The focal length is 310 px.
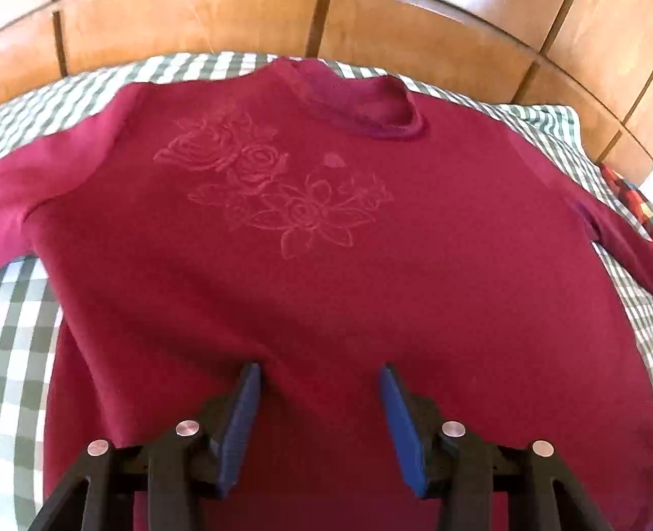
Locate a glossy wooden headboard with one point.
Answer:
(271, 10)

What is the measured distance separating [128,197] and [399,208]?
0.525 ft

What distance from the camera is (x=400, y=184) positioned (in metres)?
0.202

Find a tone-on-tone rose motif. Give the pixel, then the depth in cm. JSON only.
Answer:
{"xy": [271, 183], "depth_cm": 17.6}

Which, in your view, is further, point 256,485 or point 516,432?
point 516,432

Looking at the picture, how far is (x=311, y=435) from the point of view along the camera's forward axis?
0.342 ft

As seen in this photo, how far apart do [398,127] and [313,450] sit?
23.5 cm

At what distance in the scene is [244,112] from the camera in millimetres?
209

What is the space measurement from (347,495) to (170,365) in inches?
3.29

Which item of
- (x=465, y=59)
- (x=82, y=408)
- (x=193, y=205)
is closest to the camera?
(x=82, y=408)

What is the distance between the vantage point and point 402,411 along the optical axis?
0.087 metres

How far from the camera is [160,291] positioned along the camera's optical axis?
12.0 centimetres

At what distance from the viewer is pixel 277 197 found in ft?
0.559

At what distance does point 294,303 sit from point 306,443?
5.9 cm

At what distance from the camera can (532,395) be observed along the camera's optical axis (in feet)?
0.434

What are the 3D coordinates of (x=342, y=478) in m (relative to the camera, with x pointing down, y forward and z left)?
(0.078, 0.096, -0.006)

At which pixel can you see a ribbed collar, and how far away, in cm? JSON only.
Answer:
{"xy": [362, 107], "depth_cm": 24.5}

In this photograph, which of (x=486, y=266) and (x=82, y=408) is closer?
(x=82, y=408)

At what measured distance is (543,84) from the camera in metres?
0.431

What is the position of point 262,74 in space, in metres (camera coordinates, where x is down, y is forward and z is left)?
(-0.176, 0.246, 0.057)
